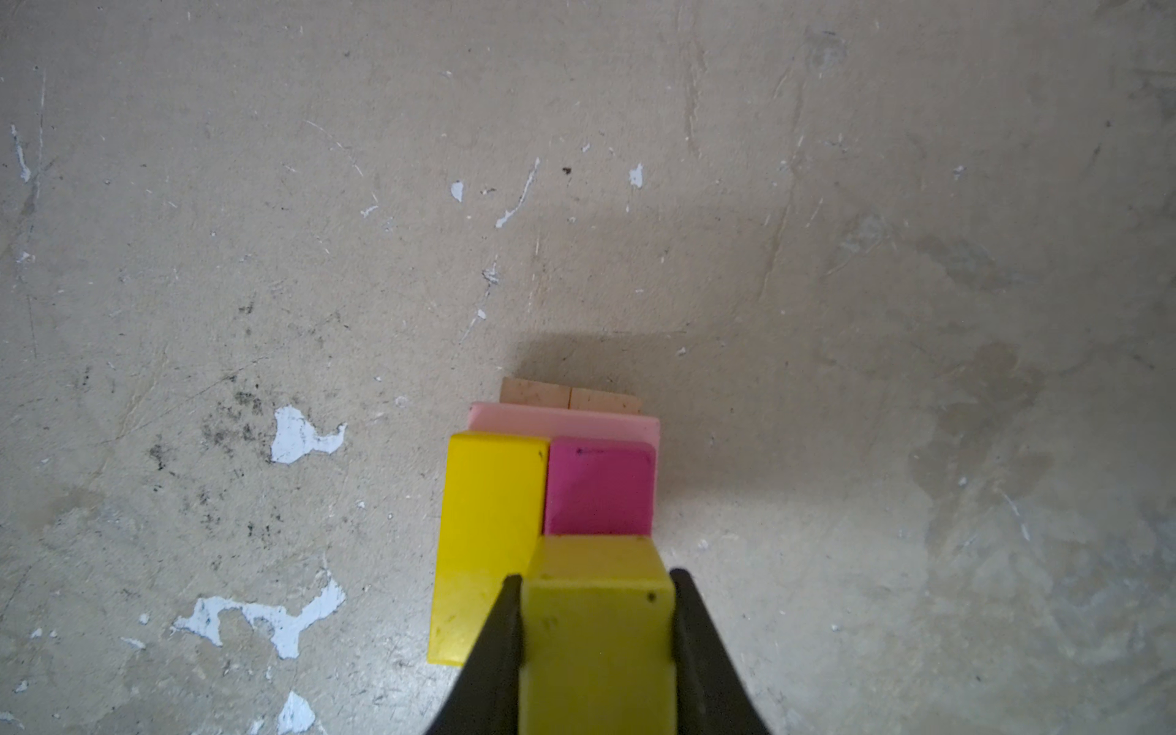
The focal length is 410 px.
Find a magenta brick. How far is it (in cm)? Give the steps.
Pixel: (598, 487)
Opposite edges: (547, 485), (654, 491)
Span in pixels = √((654 - 547)² + (491 - 485)²) = 107 px
Physical span ≈ 2.9 cm
Distance = focal length · physical span / span in pixels = 410 · 2.9 / 107 = 11.1 cm
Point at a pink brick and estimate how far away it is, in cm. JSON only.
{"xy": [567, 423], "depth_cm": 12.4}
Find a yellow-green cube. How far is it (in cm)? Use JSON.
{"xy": [598, 629], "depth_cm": 7.8}
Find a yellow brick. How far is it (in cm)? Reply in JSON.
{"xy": [490, 509], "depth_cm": 11.5}
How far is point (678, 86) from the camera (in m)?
0.164
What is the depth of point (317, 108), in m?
0.173
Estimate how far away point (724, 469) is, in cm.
15.3
